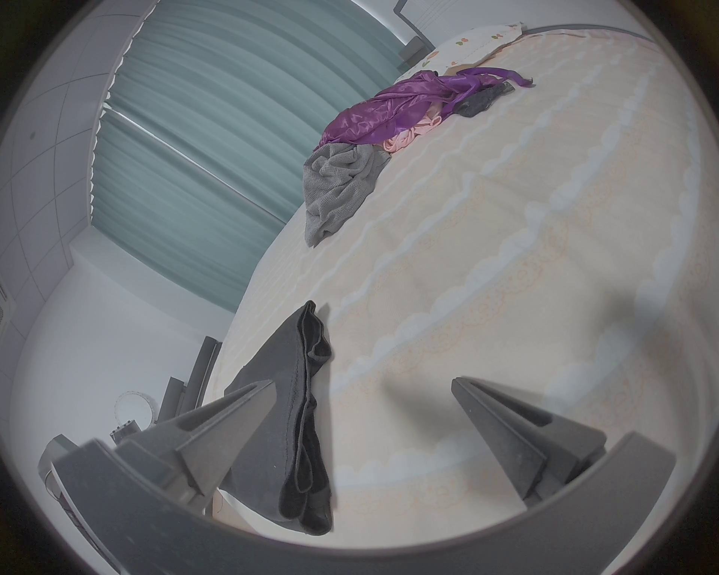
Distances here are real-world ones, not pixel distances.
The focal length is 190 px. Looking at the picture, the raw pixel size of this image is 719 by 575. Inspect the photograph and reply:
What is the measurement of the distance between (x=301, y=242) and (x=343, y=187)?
278mm

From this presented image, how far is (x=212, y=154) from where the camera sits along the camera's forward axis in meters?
1.113

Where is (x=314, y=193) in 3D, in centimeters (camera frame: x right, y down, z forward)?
(-8.4, -17.6, 33.7)

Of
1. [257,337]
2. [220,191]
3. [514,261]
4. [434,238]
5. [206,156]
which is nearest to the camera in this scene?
[514,261]

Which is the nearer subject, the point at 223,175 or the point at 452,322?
the point at 452,322

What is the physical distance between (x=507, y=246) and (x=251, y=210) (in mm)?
1863

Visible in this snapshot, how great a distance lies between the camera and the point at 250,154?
1183mm

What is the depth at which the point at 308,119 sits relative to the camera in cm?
108.2

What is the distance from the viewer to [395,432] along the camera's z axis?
0.319 ft

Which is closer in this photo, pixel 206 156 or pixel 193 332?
pixel 206 156

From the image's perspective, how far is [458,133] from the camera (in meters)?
0.201

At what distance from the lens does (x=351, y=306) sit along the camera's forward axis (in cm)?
19.5

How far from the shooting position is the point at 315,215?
362 mm

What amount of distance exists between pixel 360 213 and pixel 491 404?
292 mm

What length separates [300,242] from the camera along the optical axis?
1.815ft

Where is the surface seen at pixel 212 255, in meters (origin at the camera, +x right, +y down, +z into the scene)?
(-1.563, -0.347, 1.762)

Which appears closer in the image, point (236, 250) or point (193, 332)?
point (236, 250)

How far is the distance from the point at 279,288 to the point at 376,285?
36.2cm

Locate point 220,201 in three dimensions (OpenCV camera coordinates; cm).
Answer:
(-121.7, -76.0, 139.3)

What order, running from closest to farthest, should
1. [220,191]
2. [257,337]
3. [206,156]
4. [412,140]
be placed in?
[412,140] → [257,337] → [206,156] → [220,191]

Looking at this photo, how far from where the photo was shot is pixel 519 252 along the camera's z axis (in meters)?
0.092

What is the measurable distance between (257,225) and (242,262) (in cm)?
50.5

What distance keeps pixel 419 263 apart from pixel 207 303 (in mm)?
2916
